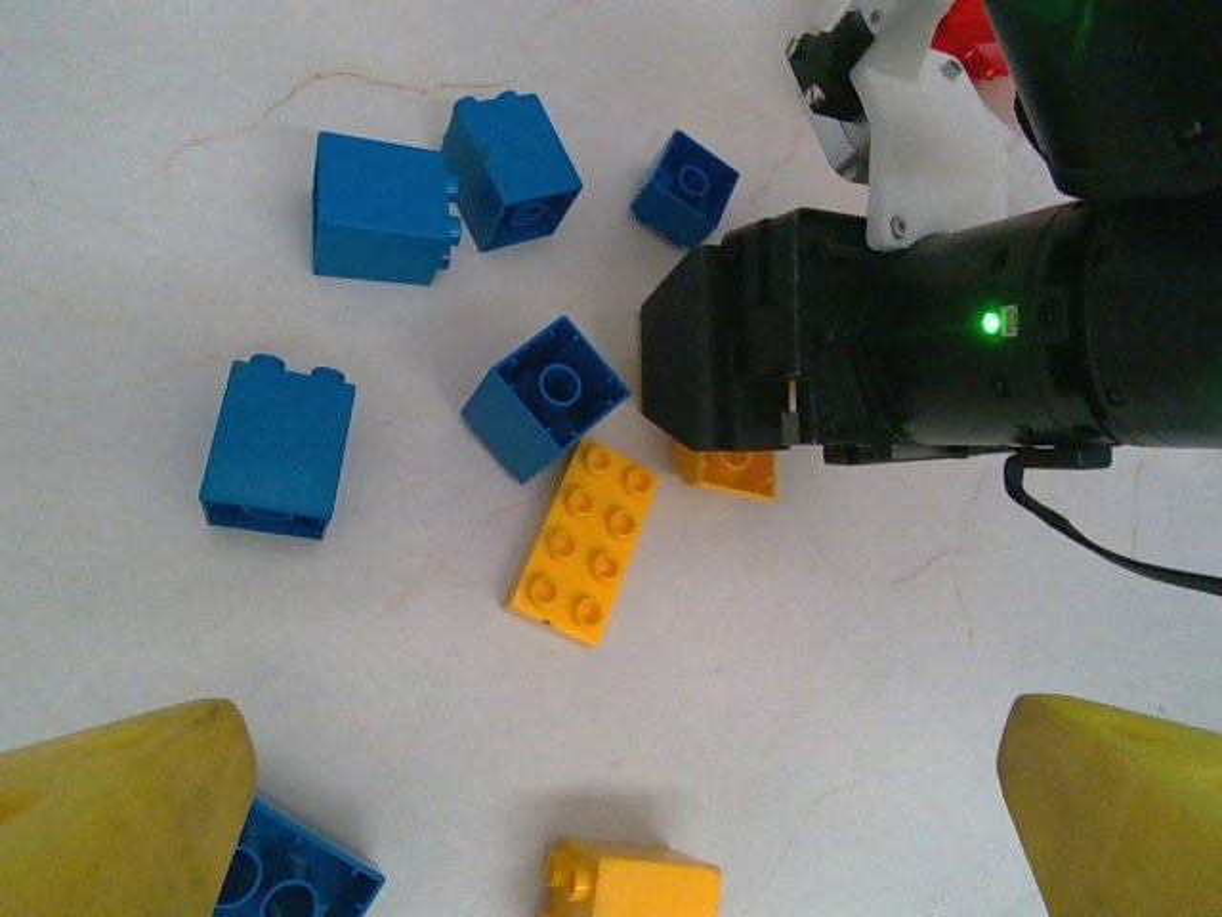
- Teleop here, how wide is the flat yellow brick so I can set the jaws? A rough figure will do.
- 3 cm
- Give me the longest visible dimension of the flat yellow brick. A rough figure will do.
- 6 cm
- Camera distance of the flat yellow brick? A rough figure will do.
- 24 cm
